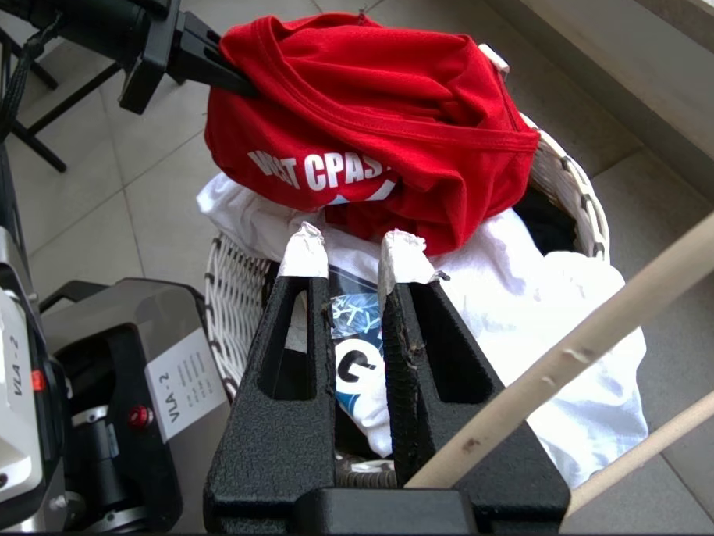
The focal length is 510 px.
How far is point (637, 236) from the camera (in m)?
0.683
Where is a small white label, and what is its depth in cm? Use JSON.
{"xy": [181, 371], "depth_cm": 59.6}
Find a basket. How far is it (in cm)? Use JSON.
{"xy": [236, 276], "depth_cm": 54.9}
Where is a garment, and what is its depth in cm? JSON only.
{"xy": [382, 109], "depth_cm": 35.7}
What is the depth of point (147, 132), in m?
1.287
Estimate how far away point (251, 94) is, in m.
0.353
